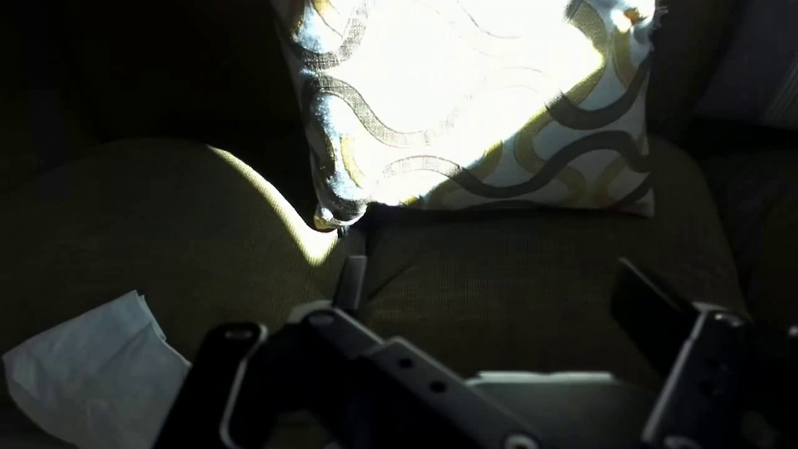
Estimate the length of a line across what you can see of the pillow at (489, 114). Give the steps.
Actual span ≈ 39.4 cm
Edge pixels: (303, 114), (644, 114)
Apparent span = 644 − 303 = 341 px
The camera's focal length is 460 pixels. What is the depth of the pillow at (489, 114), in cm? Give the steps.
Distance = focal length × actual span ÷ apparent span = 460 × 39.4 ÷ 341 = 53.1 cm
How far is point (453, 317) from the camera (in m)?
0.553
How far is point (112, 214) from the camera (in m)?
0.676
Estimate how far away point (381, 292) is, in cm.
60.5
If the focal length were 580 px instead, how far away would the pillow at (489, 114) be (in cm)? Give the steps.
Distance = focal length × actual span ÷ apparent span = 580 × 39.4 ÷ 341 = 67.0 cm
